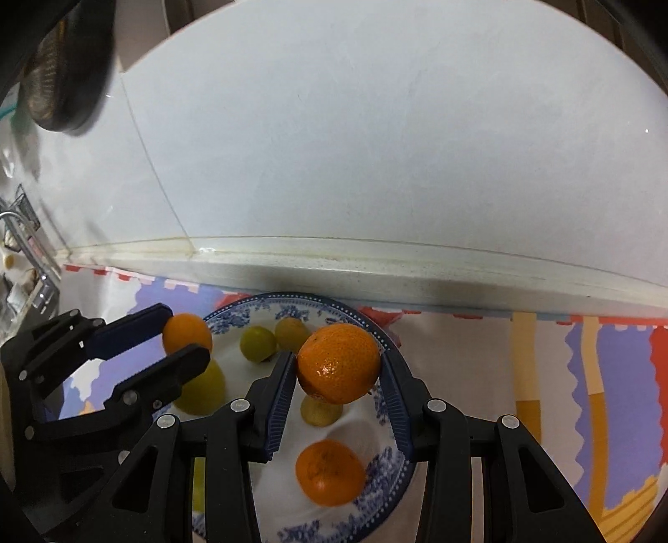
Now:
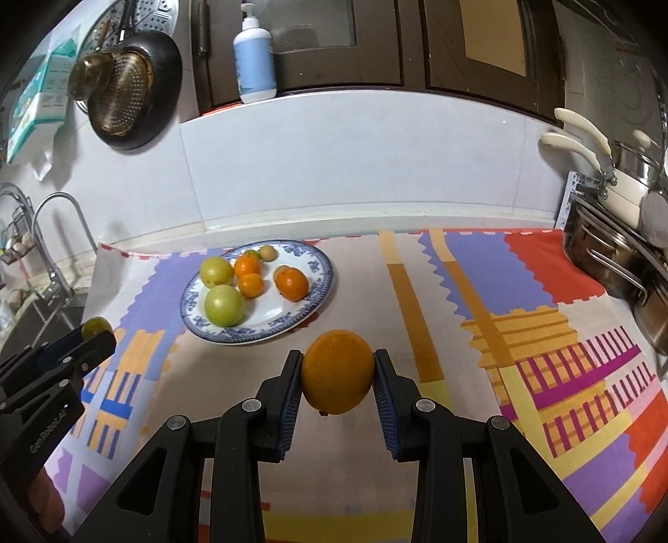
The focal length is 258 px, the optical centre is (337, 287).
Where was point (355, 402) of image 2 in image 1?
on the gripper
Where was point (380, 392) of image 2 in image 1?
on the gripper
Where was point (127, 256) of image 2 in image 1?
[105, 273]
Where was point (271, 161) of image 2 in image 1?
[304, 133]
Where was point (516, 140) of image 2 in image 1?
out of view
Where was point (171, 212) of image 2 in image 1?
[144, 219]
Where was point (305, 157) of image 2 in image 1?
[394, 129]
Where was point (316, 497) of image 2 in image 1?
out of view
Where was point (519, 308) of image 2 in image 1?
out of view
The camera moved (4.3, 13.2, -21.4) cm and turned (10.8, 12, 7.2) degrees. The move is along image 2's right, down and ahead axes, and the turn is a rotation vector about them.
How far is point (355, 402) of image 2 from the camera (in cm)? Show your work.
In image 1: it moves with the camera, so can't triangulate
Depth by eye ≈ 10.6 cm
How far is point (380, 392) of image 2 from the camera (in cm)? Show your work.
In image 1: it moves with the camera, so can't triangulate
Depth by eye ≈ 9.8 cm
